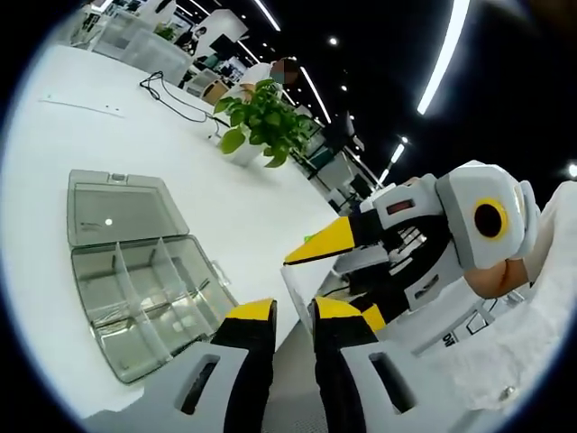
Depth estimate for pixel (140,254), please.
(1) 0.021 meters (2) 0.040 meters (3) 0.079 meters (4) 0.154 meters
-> (4)
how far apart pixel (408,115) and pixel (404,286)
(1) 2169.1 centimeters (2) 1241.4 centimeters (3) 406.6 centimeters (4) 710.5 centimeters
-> (3)
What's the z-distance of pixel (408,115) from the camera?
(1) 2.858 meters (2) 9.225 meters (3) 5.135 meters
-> (1)
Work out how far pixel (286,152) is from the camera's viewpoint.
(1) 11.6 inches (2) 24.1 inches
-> (2)
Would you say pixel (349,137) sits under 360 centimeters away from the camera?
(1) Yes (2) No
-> (1)
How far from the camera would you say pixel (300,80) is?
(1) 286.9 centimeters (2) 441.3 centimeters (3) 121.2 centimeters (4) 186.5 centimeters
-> (2)
